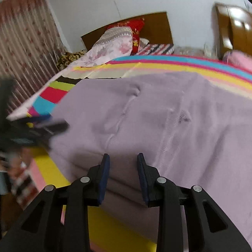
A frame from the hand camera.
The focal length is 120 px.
So how far away from us is the floral pillow at column 111, row 46 in this picture? Give it in centimeters. Tell me briefly.
Looks like 102cm.
Given the pants at column 161, row 126 and the spot at pixel column 176, row 188, return the one farther from the camera. Tell me briefly.
The more distant is the pants at column 161, row 126.
depth of the spot at pixel column 191, row 57
Give it in centimeters. Tell me briefly.
About 35cm from the camera.
I wonder if the spot at pixel column 44, row 76 is further away from the camera than the spot at pixel column 94, row 81.
yes
Where along the depth axis is the spot at pixel column 129, row 129, counting from the camera? Give it in centimeters. Tell me briefly.
Somewhere near 15cm.
Work out how far the spot at pixel column 27, row 121 is from the camera's viewpoint. Give it in centimeters. Tell me briefly.
That's 18cm.
